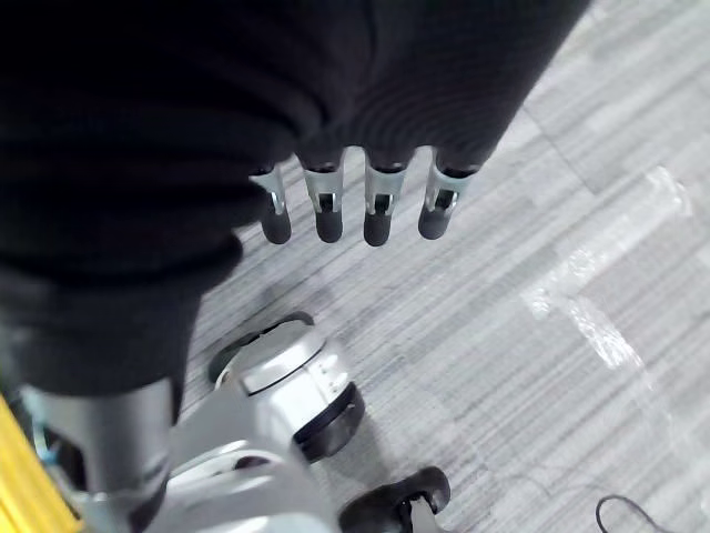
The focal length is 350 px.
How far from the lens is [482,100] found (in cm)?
7.0

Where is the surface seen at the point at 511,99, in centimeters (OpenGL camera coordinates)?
(3.5, 3.7, -7.1)

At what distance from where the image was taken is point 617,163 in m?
0.633

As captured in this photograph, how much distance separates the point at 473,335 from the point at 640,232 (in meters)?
0.360

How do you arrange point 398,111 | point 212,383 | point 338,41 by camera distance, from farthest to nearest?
point 212,383 > point 398,111 > point 338,41

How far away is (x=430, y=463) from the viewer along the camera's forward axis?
58.4cm

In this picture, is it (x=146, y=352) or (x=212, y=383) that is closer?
(x=146, y=352)

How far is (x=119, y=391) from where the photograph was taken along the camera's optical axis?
62 millimetres

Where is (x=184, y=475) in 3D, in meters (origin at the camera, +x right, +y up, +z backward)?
(-0.101, -0.129, -0.235)

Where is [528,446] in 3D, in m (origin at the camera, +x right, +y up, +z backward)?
(0.324, -0.276, -0.590)

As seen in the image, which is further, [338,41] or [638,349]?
[638,349]

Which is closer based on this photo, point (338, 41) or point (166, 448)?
point (338, 41)

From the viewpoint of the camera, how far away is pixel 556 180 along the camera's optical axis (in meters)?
0.630

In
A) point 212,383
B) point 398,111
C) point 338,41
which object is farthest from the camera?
point 212,383

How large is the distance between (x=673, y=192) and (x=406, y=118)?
0.831m

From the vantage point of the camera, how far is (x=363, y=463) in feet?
1.907

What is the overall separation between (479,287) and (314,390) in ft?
1.398

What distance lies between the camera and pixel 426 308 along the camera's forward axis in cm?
60.8

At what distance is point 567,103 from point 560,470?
2.113 feet

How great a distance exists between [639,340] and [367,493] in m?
0.538

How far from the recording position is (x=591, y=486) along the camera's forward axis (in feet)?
1.923

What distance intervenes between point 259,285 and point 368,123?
0.536m

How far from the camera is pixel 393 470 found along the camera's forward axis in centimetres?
58.2
